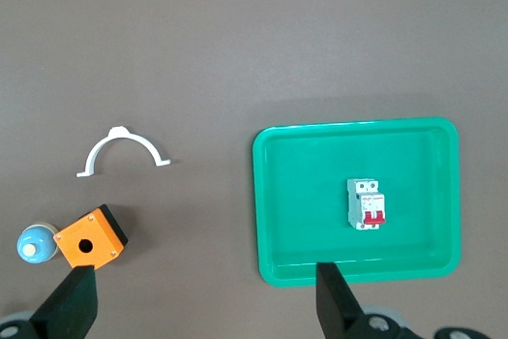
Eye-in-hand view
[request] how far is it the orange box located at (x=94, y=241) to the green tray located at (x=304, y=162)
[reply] around 35.3 cm
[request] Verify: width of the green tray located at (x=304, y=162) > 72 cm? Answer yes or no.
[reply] no
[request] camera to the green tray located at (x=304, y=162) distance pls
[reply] around 62.4 cm
